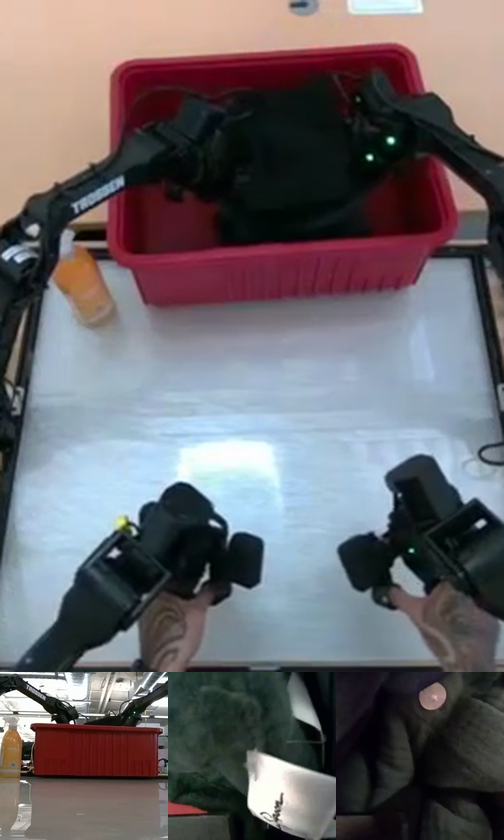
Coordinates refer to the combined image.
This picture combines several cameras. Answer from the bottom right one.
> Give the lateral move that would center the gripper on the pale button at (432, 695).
With respect to the gripper tips, the lateral displacement of the pale button at (432, 695) is 1.0 centimetres to the left.
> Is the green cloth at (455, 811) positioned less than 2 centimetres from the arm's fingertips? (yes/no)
No.
